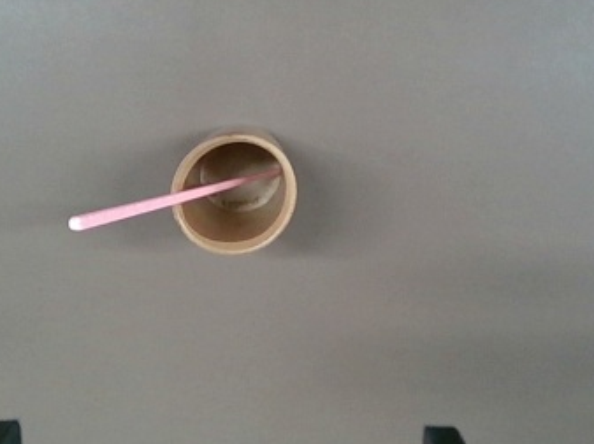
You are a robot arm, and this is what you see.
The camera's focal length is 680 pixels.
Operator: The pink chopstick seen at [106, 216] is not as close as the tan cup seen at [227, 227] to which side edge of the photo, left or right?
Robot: right
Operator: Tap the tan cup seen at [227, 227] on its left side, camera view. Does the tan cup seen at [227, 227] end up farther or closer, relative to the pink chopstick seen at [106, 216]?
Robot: farther
